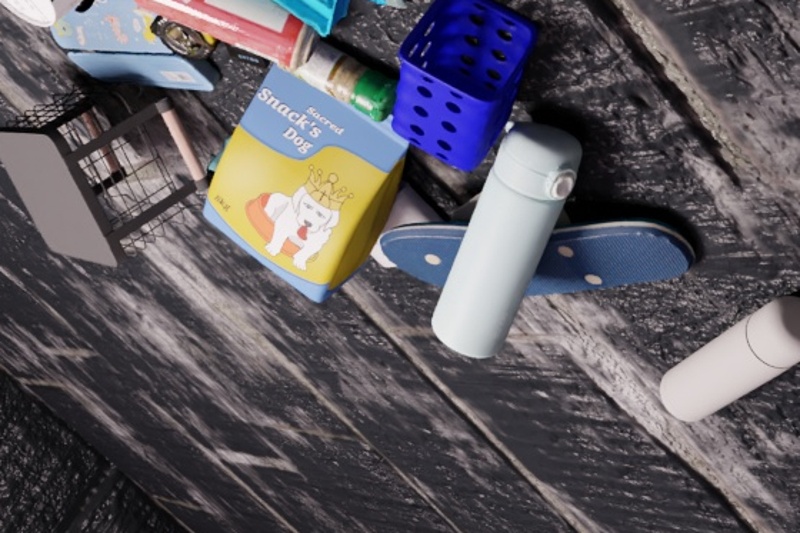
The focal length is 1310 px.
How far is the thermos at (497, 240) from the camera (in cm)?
108.6
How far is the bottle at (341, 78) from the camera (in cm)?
116.0
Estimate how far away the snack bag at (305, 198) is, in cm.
123.8
